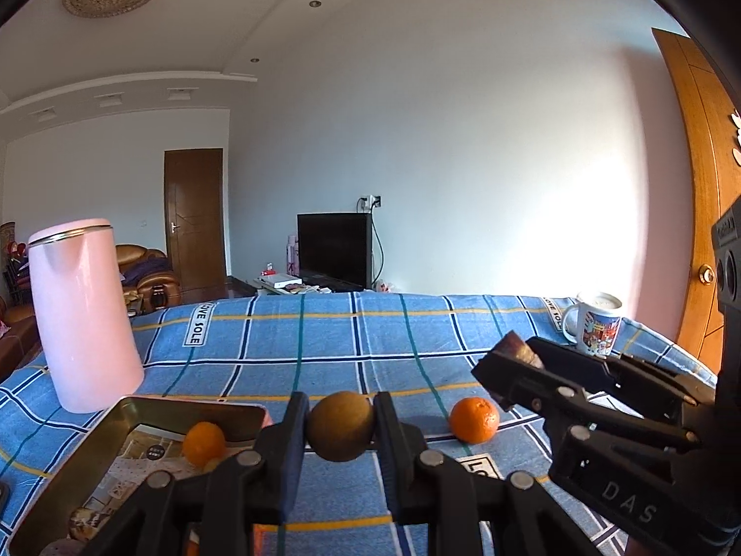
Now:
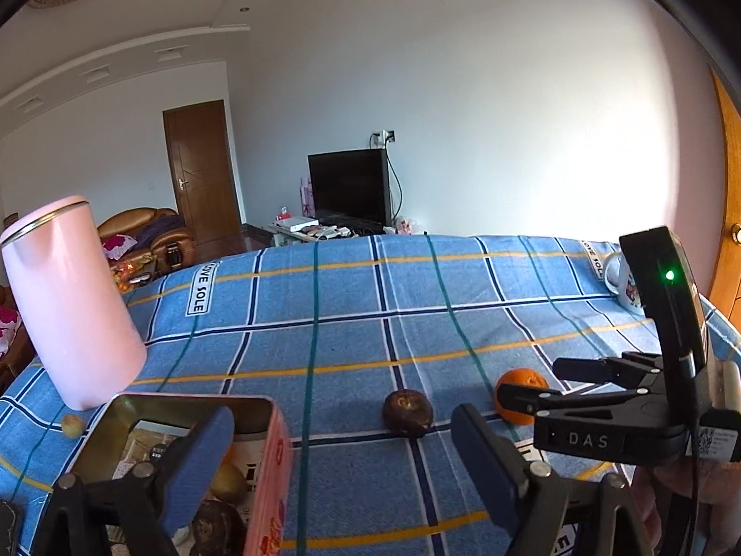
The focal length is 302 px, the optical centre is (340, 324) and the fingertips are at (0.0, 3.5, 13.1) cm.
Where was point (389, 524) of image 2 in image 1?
[358, 513]
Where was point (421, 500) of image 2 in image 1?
[385, 495]
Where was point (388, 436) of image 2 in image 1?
[358, 449]
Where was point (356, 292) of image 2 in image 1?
[335, 339]
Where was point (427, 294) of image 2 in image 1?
[397, 343]
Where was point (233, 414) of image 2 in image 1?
[225, 425]
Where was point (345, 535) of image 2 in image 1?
[320, 520]
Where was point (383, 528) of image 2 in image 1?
[352, 516]
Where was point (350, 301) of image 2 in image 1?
[329, 346]
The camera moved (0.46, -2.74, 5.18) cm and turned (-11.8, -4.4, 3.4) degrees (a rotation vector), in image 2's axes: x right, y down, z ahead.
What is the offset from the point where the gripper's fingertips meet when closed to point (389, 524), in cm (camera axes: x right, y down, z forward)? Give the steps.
Match in image 1: (358, 513)
Lens distortion: large, but it mostly cancels out here
With the camera's turn undone = (358, 513) rotated by (11.8, 4.4, -3.4) degrees = (387, 435)
Parallax in y = 435 - 524 = -89 px
Pixels from centre = 435 - 324 = 111 px
Depth = (focal length · move down - pixels from centre · move ahead) / parallax = (302 · (-2.74) - 111 · 5.18) / (-89) = (-827.48 - 574.98) / (-89) = -1402.46 / (-89) = 15.8 cm
Right of the camera ≈ 3.1 cm
Down from the camera ≈ 12.5 cm
Offset = (right, down, depth) - fingertips = (3.1, 12.5, 15.8) - (0.0, 3.5, 13.1) = (3.1, 9.0, 2.7) cm
Is that point where the fingertips would close? no
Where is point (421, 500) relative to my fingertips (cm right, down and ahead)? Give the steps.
Match in image 1: (385, 495)
Lens distortion: large, but it mostly cancels out here
With the camera's turn undone = (385, 495) rotated by (11.8, 4.4, -3.4) degrees = (412, 419)
Parallax in y = 419 - 500 = -81 px
Pixels from centre = 419 - 324 = 95 px
Depth = (focal length · move down - pixels from centre · move ahead) / parallax = (302 · (-2.74) - 95 · 5.18) / (-81) = (-827.48 - 492.1) / (-81) = -1319.58 / (-81) = 16.3 cm
Right of the camera ≈ 5.2 cm
Down from the camera ≈ 11.1 cm
Offset = (right, down, depth) - fingertips = (5.2, 11.1, 16.3) - (0.0, 3.5, 13.1) = (5.2, 7.6, 3.2) cm
Is that point where the fingertips would close? no
